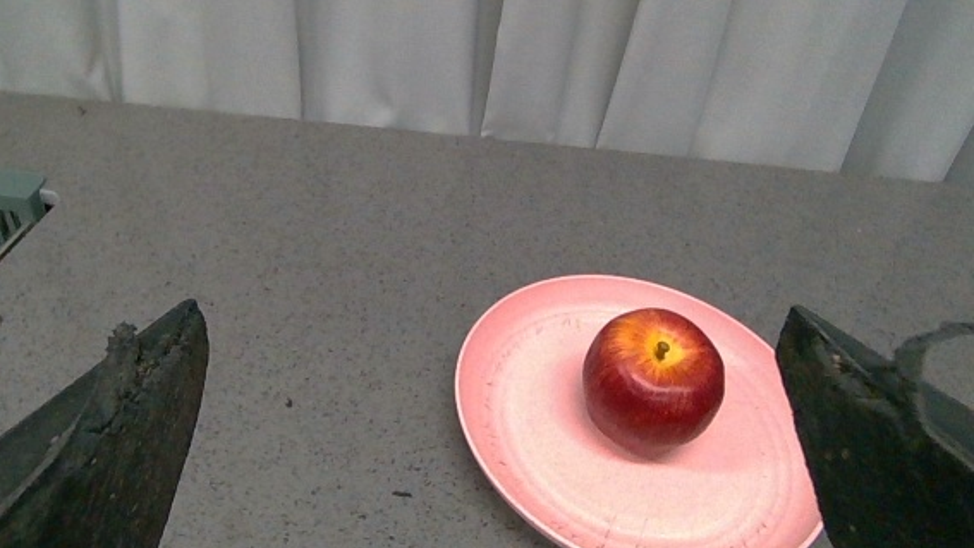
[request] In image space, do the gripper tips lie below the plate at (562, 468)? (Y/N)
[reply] N.
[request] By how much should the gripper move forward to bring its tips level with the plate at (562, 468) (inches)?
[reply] 7.5 inches in the pointing direction.
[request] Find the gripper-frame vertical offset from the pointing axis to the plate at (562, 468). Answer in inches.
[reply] It's 10.6 inches down.
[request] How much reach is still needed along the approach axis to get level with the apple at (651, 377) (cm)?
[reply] That'd be 20.3 centimeters.
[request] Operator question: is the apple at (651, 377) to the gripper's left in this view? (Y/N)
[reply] N
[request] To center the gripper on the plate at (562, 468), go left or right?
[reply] Right, I think.
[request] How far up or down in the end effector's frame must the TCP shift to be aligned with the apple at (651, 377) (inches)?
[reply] Move 8.2 inches down.
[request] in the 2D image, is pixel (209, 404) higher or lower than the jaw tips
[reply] In the 2D image, pixel (209, 404) appears lower than the jaw tips.
